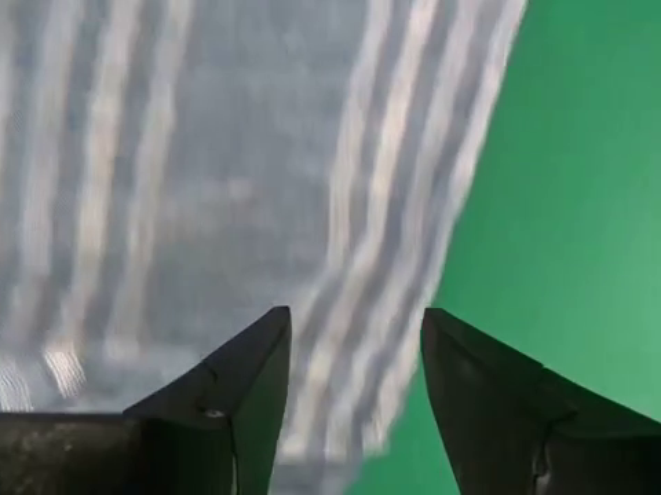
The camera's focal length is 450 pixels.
Which is nearer in depth, the point at (14,92) or the point at (277,352)? Answer in a sentence. Answer: Checking the point at (14,92) against the point at (277,352), the one with less depth is the point at (277,352).
Using depth, how far is the point at (338,344) from the point at (14,92)? Answer in a sentence. Answer: The straight-line distance between the point at (338,344) and the point at (14,92) is 15.2 cm.
Less than 15 cm between the lens and the point at (581,81)? True or false? Answer: false
Measure the point at (581,81) to the point at (658,237), straight line. Answer in a sentence. Answer: Going straight from the point at (581,81) to the point at (658,237) covers 7.6 cm.
How far back from the lens is the point at (338,344)? Answer in a sentence. Answer: From the viewpoint of this photo, the point at (338,344) is 18.8 cm away.
What is the direct line distance between the point at (343,61) and the point at (179,275)? Answer in a sentence. Answer: The distance from the point at (343,61) to the point at (179,275) is 10.5 cm.
Is the point at (658,237) nearer to the point the photo was taken from than the point at (179,275)? True or false? Answer: false
